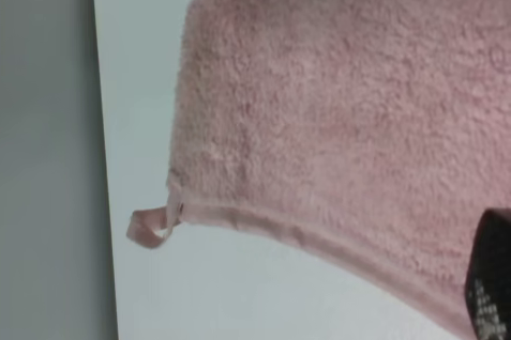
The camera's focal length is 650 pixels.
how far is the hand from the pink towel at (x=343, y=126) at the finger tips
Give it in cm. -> 6.0 cm
